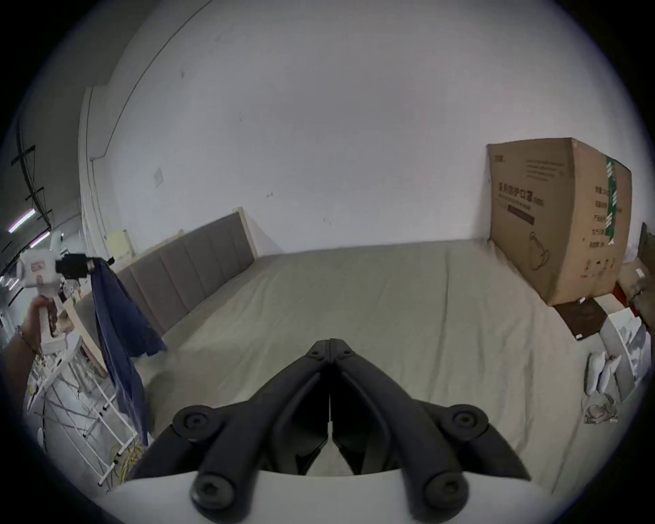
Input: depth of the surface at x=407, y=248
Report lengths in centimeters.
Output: about 92.0cm
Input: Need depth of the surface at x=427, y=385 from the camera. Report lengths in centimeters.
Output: about 31.1cm
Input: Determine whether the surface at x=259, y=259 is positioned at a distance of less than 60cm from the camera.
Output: no
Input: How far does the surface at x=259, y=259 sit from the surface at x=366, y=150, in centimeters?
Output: about 95.7cm
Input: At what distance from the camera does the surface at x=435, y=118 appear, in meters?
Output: about 0.667m
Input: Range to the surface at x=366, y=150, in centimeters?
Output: about 85.4cm
